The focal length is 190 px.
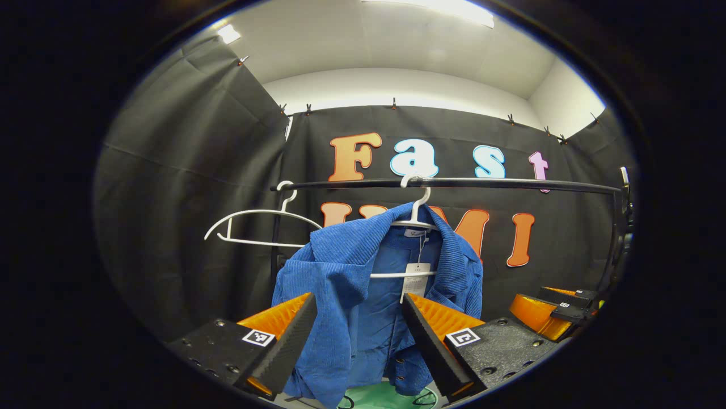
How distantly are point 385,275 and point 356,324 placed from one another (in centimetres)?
11.0

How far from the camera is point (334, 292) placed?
0.209 metres

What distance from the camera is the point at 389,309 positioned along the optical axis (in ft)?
0.964

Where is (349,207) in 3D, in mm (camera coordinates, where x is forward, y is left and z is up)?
(829, 60, 6)

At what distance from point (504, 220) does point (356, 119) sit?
1.002m

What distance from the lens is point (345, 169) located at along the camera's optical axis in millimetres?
867

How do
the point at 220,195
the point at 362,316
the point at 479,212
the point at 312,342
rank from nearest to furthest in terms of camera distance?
1. the point at 312,342
2. the point at 362,316
3. the point at 220,195
4. the point at 479,212

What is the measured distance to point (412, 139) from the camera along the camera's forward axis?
838 mm

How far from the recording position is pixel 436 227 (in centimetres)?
29.5

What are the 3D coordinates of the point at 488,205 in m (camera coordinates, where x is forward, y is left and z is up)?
(0.700, -0.586, 0.015)

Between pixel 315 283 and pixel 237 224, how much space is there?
655mm

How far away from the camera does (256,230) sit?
2.515ft

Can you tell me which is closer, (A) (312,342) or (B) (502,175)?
(A) (312,342)

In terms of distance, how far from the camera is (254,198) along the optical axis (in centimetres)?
77.0

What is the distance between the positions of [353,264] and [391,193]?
0.619 meters

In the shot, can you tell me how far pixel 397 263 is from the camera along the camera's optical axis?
0.295 meters

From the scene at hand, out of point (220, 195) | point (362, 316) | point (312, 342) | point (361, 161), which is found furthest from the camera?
point (361, 161)

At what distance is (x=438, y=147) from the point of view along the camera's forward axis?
0.802m

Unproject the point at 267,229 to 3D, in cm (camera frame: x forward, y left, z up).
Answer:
(84.4, 49.2, -12.7)

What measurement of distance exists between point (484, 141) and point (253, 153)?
1.205 metres

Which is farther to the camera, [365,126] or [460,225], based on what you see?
[365,126]

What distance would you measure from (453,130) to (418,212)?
0.814 m

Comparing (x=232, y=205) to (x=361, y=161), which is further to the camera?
(x=361, y=161)
